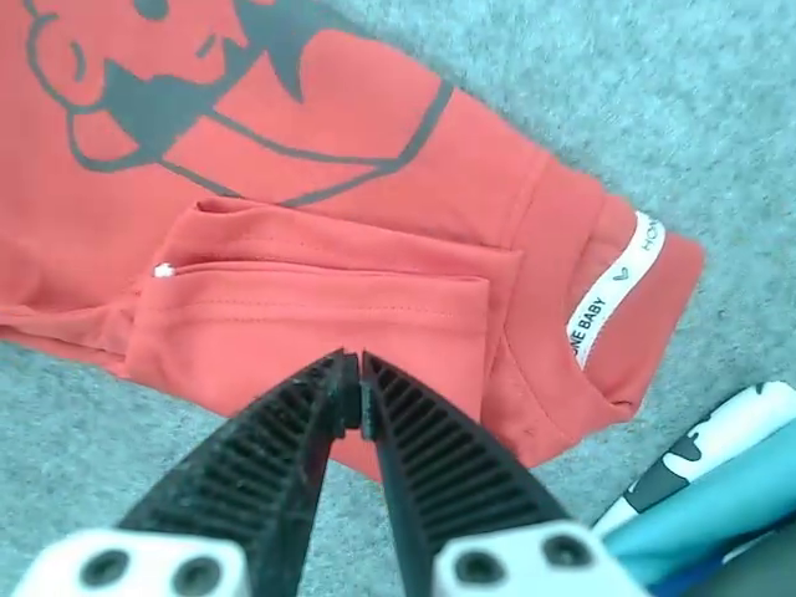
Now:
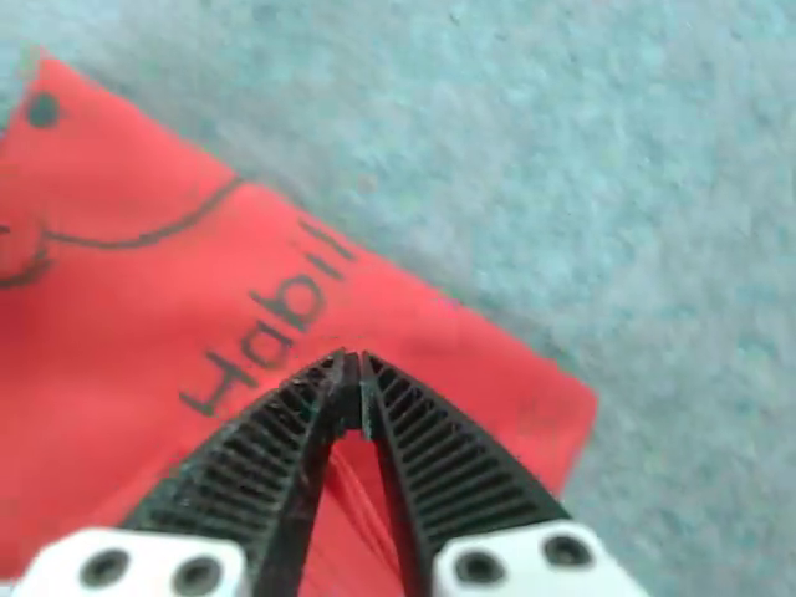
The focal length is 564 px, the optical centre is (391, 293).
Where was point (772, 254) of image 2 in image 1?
[701, 0]
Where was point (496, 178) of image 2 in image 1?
out of view
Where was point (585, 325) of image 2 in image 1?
[499, 72]
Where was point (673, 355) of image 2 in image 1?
[586, 107]
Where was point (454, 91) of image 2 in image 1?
out of view
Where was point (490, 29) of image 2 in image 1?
out of view
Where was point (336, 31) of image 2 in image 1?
out of view
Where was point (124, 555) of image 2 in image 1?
on the gripper
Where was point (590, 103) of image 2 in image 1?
out of view
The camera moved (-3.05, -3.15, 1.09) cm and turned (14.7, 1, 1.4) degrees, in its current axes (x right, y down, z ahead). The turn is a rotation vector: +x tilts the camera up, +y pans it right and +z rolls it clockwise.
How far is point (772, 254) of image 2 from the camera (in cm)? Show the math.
Match in image 1: (701, 0)
Lens distortion: small
Without the rotation = (701, 0) rotated by (-14.7, -1, -1.4) degrees = (656, 161)
Disparity in x = 656 - 772 = -116 px
Pixels from centre = 656 - 391 = 265 px
Depth = (focal length * move right - pixels from centre * move ahead) / disparity = (564 * (-3.05) - 265 * 1.09) / (-116) = (-1720.2 - 288.85) / (-116) = -2009.05 / (-116) = 17.3 cm
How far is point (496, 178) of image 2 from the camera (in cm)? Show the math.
Match in image 1: out of view, so can't triangulate
Depth ~ 16.9 cm
